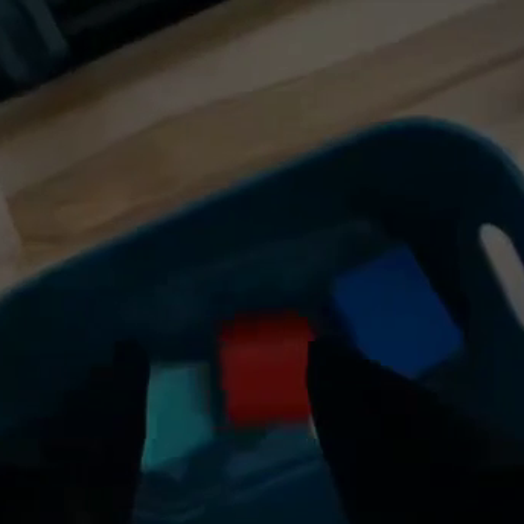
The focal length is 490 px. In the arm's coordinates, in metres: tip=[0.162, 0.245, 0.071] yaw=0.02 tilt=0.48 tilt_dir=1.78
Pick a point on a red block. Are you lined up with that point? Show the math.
Red block: at (265, 341)
Going straight down, the gripper lands at: (236, 359)
Offset right in the picture: about 0.009 m
Offset up in the picture: about 0.005 m
Picture right, in the arm's axes = (cos(yaw), sin(yaw)) = (cos(0.02), sin(0.02)) = (1.000, 0.020)
Picture up, in the arm's axes = (-sin(yaw), cos(yaw)) = (-0.020, 1.000)
Move = offset right * picture right + offset up * picture up = 0.009 * (1.000, 0.020) + 0.005 * (-0.020, 1.000) = (0.009, 0.005) m
Goal = tip + move = (0.162, 0.245) + (0.009, 0.005) = (0.171, 0.250) m
Length of the move = sqrt(0.009^2 + 0.005^2) = 0.010 m
Lined up (within 0.02 m)? 0.010 < 0.02, so yes
